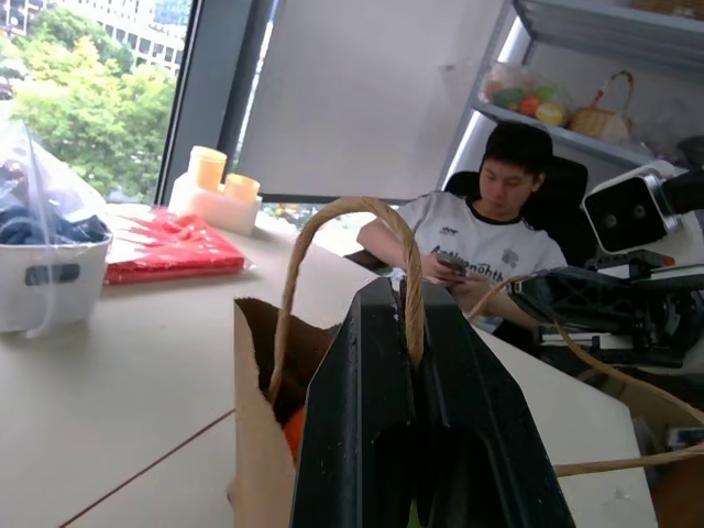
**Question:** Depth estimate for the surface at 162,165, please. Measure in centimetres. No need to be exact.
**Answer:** 122cm

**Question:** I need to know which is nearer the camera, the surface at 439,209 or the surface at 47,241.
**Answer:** the surface at 47,241

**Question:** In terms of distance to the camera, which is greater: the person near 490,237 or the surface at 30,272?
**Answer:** the person near 490,237

